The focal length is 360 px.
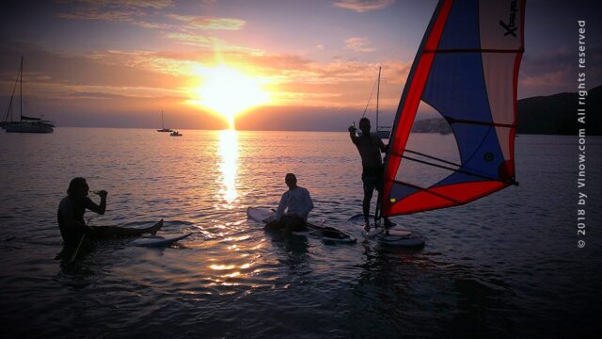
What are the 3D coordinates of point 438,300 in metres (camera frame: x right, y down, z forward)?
(2.71, 2.58, 7.11)

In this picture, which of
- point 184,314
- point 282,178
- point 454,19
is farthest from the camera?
point 282,178

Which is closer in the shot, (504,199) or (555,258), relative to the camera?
(555,258)

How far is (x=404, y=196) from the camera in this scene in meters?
9.70

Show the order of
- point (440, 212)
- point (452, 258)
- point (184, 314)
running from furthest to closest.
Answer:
point (440, 212)
point (452, 258)
point (184, 314)

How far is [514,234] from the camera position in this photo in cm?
1246

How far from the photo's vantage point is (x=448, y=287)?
7.74m

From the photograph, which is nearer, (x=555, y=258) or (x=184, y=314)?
(x=184, y=314)

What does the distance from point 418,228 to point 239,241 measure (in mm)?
6384

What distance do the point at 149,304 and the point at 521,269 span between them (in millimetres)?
8570

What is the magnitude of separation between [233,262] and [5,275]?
16.6 ft

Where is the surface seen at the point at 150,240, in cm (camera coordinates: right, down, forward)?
(-432, 203, 1034)

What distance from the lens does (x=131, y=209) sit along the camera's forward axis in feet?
54.0

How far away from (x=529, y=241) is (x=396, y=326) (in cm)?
789

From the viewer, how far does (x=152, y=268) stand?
28.4 ft

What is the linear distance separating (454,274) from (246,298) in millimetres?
4880

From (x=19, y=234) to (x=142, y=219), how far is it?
12.9 ft

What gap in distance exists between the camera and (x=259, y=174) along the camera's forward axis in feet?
112

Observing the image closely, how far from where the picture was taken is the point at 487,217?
15.4m

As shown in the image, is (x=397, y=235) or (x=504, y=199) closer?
(x=397, y=235)

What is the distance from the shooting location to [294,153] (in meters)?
74.8

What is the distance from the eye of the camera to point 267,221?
1297cm

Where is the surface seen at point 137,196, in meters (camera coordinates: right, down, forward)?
(-9.00, 1.48, 19.92)
